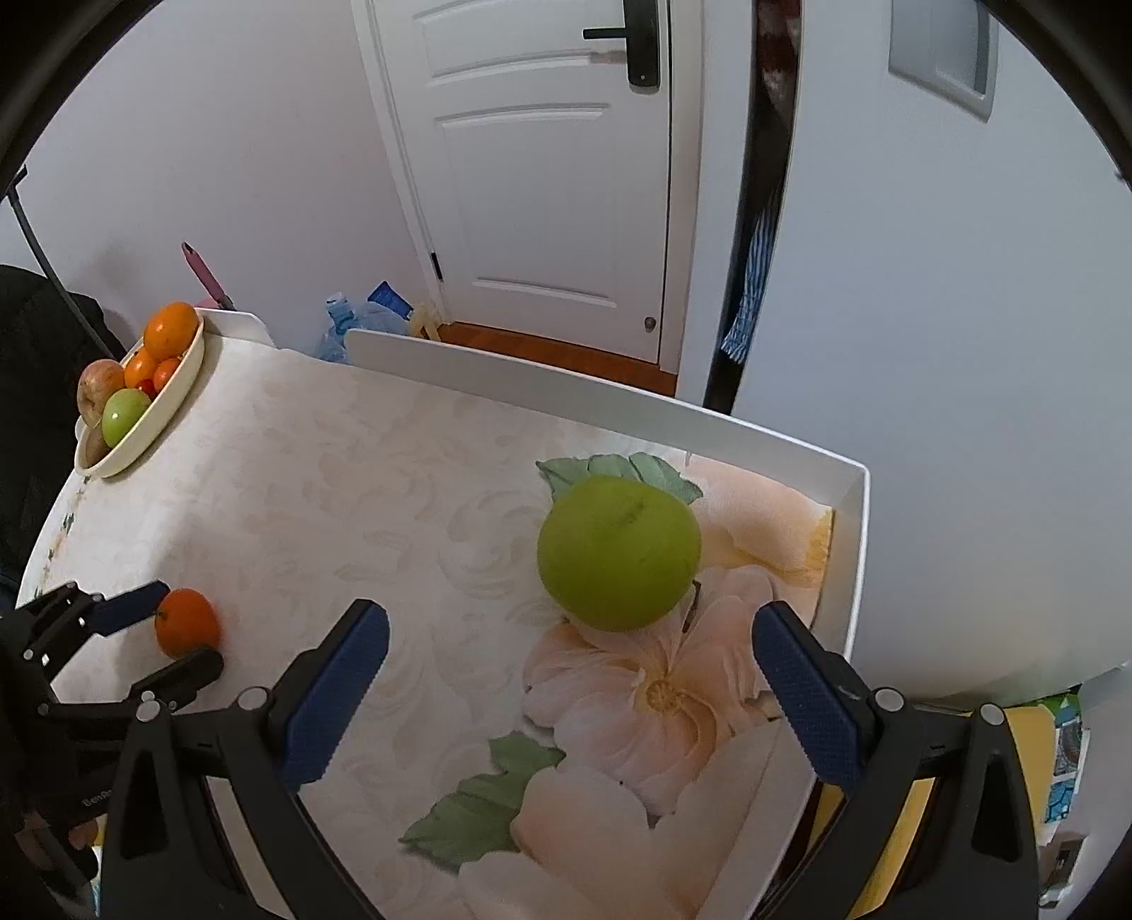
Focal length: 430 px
### Length of the straight line joining the white door at pixel x=552, y=177 and the green apple at pixel x=620, y=553, in cm? Format: JSON
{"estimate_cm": 106.4}

